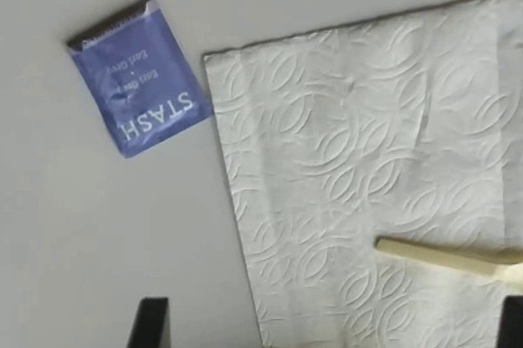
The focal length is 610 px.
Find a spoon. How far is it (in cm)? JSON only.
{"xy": [486, 267], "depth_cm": 41.6}
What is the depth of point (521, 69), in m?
0.378
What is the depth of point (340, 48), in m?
0.372
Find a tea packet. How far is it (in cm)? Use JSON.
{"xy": [141, 81], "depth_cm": 37.2}
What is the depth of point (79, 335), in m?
0.439
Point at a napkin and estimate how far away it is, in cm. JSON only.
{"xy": [393, 134], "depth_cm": 39.1}
